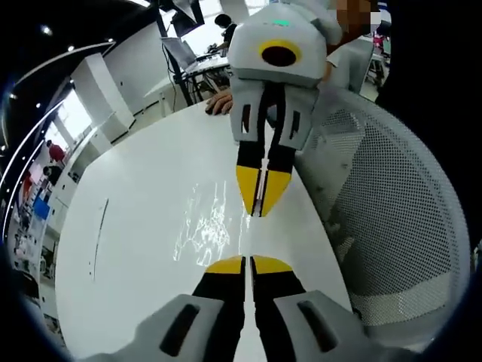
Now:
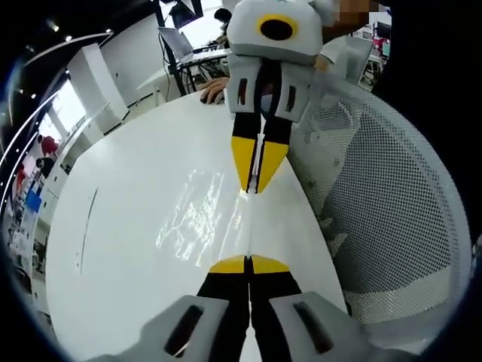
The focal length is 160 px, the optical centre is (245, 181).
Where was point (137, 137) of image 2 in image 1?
[145, 147]
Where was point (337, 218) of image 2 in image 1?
[344, 223]
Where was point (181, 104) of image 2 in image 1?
[187, 115]
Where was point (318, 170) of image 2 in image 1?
[325, 177]
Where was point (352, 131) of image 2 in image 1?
[358, 138]
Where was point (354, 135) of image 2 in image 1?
[359, 144]
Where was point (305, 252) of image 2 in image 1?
[313, 258]
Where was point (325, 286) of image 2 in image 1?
[333, 290]
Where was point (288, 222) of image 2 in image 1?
[296, 230]
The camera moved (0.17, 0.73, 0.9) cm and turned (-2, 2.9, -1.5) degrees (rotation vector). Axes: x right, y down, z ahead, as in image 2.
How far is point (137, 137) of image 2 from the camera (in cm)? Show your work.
In image 1: (145, 147)
Lens distortion: too large to triangulate
Depth ≈ 49.2 cm
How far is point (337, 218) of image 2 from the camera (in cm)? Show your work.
In image 1: (344, 223)
Lens distortion: too large to triangulate
Depth ≈ 22.3 cm
